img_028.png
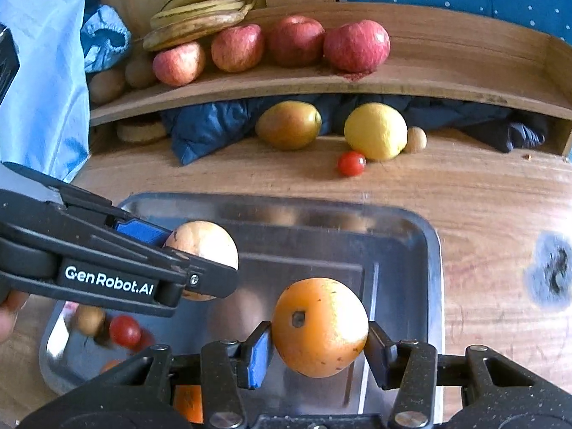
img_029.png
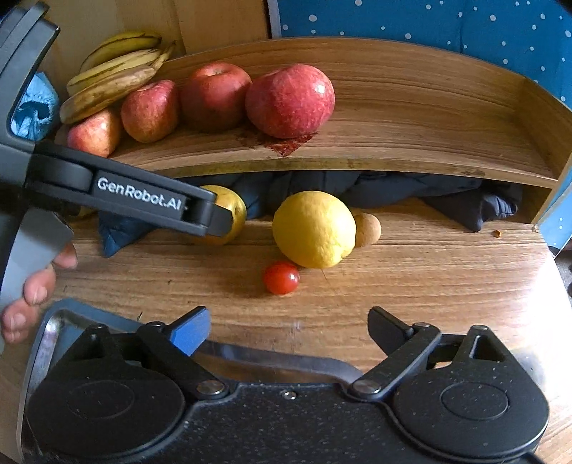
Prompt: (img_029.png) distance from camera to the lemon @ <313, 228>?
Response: 17.0 cm

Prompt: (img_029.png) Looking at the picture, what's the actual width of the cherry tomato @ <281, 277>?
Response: 2.6 cm

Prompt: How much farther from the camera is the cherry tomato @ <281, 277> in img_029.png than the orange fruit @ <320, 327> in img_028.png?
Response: 6.6 cm

